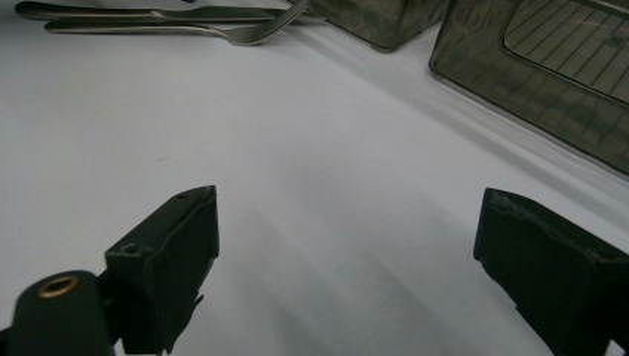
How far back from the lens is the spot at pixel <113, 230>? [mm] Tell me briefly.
From where the picture was taken, the spot at pixel <113, 230> is about 136mm away.
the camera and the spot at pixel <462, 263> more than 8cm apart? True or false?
True.
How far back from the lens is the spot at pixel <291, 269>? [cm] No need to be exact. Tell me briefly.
Seen from the camera, the spot at pixel <291, 269> lies at a depth of 13cm.
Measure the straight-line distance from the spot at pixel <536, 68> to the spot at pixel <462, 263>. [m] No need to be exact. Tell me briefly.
Going straight from the spot at pixel <536, 68> to the spot at pixel <462, 263> covers 0.10m.
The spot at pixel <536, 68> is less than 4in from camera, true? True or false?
False.
